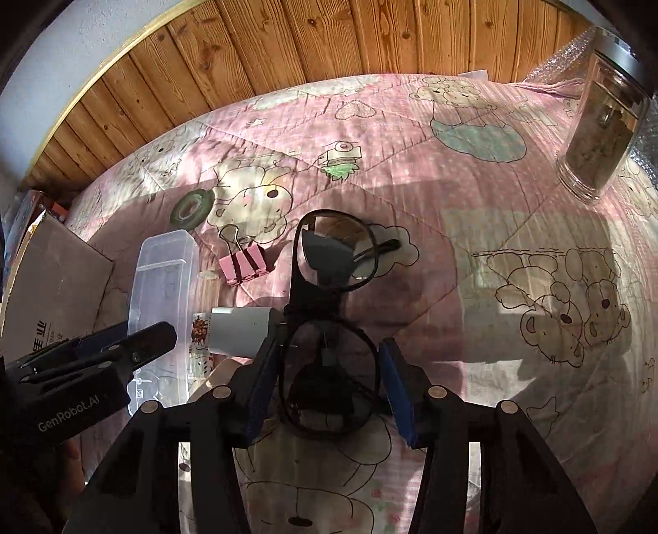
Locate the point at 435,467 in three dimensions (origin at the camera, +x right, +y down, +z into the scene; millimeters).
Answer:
(26, 47, 45)

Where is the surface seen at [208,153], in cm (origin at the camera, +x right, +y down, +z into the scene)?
(-15.2, -15.8, 26.5)

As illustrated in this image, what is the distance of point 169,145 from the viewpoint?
324 mm

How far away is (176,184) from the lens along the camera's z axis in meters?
0.256

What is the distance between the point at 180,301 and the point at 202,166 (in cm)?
18.7

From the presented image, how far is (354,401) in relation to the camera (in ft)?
0.411

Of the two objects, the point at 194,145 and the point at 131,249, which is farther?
the point at 194,145

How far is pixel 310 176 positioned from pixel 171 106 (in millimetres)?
379

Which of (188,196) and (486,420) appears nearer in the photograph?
(486,420)

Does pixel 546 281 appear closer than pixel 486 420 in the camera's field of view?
No

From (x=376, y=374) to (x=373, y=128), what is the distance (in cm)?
22.6

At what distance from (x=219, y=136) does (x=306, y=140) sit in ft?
0.476

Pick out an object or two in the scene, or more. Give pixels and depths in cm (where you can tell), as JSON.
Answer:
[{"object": "pink clip", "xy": [244, 265], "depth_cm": 17.1}, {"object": "black glasses", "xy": [329, 328]}, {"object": "white adapter", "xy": [243, 333], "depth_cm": 13.7}, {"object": "clear case", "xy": [161, 296]}]

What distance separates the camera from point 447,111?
0.221 metres

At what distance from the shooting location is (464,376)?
4.68 inches

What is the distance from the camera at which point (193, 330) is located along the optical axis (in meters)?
0.156

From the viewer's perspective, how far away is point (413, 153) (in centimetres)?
19.7

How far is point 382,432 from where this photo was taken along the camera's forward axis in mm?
116
